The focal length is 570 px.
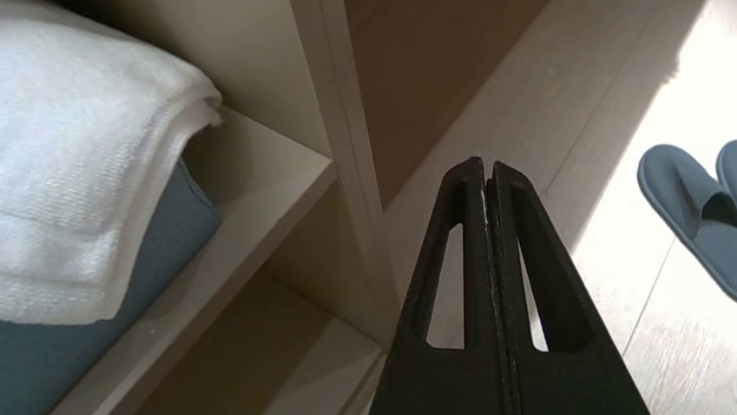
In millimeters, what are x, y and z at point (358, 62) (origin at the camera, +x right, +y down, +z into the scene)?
(-14, -265, 1033)

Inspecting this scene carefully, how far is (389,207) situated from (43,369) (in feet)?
1.994

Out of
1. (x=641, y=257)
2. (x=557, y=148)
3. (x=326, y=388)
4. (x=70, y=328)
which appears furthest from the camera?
(x=557, y=148)

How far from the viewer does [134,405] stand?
31.5 centimetres

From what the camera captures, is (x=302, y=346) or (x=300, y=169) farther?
(x=302, y=346)

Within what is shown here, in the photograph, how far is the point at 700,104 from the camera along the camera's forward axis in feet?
2.953

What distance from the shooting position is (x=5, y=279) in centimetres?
24.7

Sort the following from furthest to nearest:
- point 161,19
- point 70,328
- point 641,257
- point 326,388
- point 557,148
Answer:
1. point 557,148
2. point 641,257
3. point 326,388
4. point 161,19
5. point 70,328

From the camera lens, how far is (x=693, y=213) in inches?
29.69

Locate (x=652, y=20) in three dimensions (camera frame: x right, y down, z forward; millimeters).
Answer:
(546, -361, 1021)

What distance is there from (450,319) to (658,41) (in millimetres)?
676

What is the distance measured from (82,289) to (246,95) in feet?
0.543

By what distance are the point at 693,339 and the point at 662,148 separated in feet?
1.008

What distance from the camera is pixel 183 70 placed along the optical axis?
33.4 cm

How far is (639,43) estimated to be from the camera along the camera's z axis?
0.991 meters

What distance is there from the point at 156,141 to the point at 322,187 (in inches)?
4.86

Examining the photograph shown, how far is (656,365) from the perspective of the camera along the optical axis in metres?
0.683

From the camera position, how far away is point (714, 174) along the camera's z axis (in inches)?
32.45

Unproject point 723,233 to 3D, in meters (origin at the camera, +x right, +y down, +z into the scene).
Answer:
(0.511, 0.037, 0.753)

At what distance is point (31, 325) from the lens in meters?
0.267

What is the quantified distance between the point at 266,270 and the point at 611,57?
0.717 metres

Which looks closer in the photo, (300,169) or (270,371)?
(300,169)

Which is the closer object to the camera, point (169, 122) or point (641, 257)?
point (169, 122)
